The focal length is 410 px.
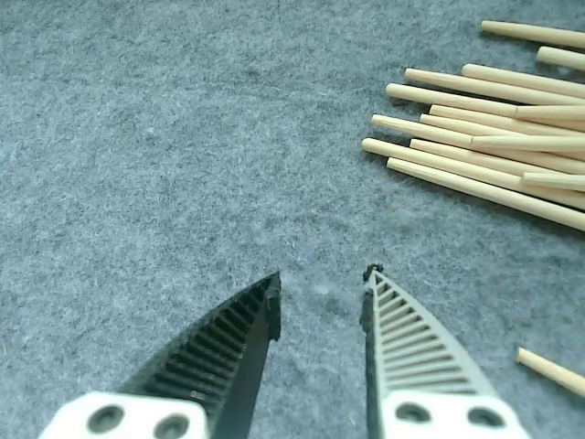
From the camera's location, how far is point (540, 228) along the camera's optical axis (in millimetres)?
150

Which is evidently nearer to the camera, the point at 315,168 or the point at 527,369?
the point at 527,369

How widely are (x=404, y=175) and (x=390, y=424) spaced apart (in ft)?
0.378

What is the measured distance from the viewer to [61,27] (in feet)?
0.866

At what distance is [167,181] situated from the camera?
20.1 centimetres

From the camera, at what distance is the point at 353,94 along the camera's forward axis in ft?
0.623

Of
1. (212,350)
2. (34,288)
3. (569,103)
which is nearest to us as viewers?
(212,350)

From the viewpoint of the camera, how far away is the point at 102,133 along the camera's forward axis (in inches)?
8.77

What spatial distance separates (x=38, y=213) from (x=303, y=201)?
0.463 feet

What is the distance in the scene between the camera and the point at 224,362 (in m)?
0.095

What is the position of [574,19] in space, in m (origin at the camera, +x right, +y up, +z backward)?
(0.120, 0.085, -0.174)

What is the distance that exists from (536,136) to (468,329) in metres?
0.076

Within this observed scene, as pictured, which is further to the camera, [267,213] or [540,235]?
[267,213]

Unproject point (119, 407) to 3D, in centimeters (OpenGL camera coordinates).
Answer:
(-3.2, -3.5, -7.6)

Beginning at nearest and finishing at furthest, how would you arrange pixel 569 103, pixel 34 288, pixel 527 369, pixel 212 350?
pixel 212 350 → pixel 527 369 → pixel 569 103 → pixel 34 288

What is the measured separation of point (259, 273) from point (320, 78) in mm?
97

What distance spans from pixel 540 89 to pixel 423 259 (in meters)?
0.081

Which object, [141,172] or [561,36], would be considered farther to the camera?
[141,172]

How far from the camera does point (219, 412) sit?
0.081m

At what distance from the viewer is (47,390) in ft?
0.589

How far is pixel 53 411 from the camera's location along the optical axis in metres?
0.175

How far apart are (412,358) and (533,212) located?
88 mm

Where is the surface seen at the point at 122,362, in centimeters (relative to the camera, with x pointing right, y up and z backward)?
(-7.2, -6.1, -17.5)
